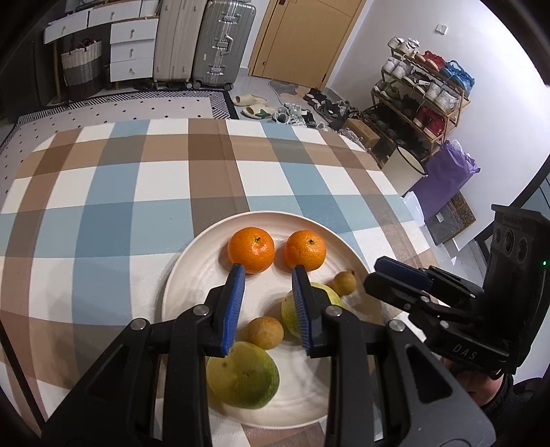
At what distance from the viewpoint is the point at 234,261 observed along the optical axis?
0.555 ft

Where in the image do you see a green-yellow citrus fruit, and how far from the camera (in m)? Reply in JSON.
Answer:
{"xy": [246, 378], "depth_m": 0.096}

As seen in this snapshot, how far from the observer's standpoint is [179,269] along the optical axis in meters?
0.148

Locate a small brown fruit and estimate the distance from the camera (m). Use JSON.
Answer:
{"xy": [265, 332], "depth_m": 0.137}

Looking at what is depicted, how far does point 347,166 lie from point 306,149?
0.085 m

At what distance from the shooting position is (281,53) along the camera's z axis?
1.695 meters

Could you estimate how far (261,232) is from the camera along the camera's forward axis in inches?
7.10

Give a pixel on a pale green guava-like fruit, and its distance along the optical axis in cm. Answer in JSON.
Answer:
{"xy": [288, 312], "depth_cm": 14.9}

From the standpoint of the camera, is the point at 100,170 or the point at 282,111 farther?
the point at 282,111

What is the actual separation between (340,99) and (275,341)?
7.910ft

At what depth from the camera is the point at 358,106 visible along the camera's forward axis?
1831 millimetres

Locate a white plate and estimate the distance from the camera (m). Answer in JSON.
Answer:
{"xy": [193, 261], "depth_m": 0.163}

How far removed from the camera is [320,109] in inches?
63.00

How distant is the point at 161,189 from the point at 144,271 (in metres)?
0.098

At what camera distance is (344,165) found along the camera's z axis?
1.208ft

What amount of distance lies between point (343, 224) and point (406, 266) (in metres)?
0.118

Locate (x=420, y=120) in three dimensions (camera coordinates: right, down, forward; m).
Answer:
(1.007, -0.627, 1.029)

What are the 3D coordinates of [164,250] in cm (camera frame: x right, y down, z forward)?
(-9.7, 3.3, 17.9)

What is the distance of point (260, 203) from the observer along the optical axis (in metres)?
0.249

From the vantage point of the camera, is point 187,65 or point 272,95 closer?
point 187,65
